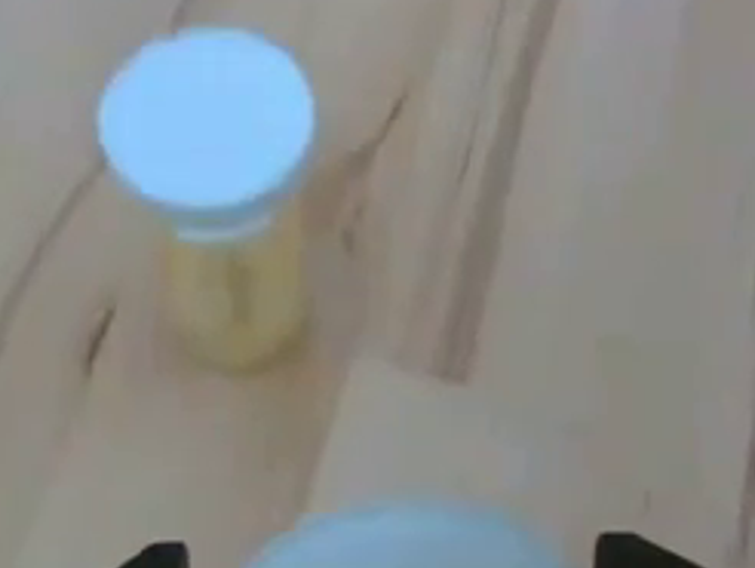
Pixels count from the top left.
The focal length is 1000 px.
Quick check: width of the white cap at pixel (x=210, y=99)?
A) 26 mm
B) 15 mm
A
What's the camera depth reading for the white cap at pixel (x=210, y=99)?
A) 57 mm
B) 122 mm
B
